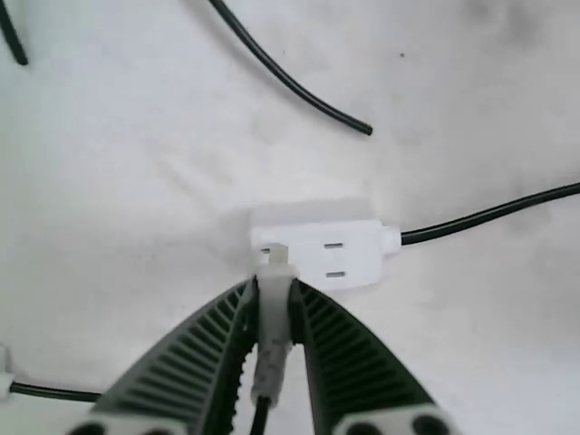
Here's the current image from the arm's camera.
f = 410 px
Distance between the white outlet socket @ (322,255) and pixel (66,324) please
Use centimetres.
11.0

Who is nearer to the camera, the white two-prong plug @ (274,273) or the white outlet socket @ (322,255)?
white two-prong plug

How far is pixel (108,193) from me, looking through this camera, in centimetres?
14.1

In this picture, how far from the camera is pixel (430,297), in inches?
6.7

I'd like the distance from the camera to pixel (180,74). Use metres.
0.121

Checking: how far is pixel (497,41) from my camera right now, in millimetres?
121

